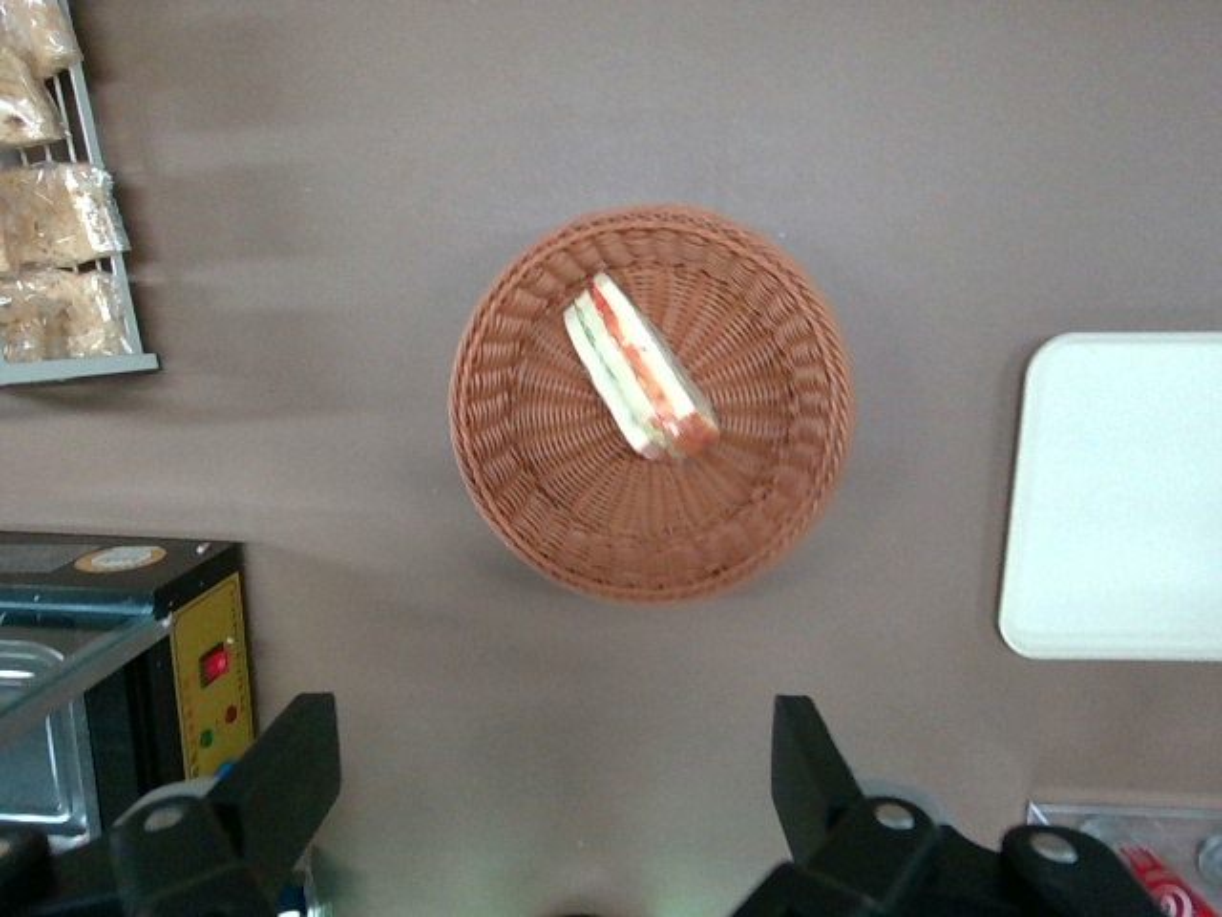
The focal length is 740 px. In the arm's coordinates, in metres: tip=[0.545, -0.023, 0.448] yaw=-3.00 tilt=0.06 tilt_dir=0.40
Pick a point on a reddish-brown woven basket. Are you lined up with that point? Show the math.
Reddish-brown woven basket: at (621, 526)
Going straight down, the gripper lands at: (630, 433)
Error right in the picture ≈ -0.008 m
Error up in the picture ≈ -0.075 m
Picture right, in the arm's axes = (cos(yaw), sin(yaw)) = (cos(-3.00), sin(-3.00)) = (-0.990, -0.141)
Picture up, in the arm's axes = (-sin(yaw), cos(yaw)) = (0.141, -0.990)
Move = error right × picture right + error up × picture up = -0.008 × (-0.990, -0.141) + (-0.075) × (0.141, -0.990) = (-0.003, 0.075) m
Goal = tip + move = (0.545, -0.023) + (-0.003, 0.075) = (0.542, 0.052) m
Length of the move = √((-0.003)² + 0.075²) = 0.075 m
Lined up (within 0.02 m)? 0.075 ≥ 0.02, so no
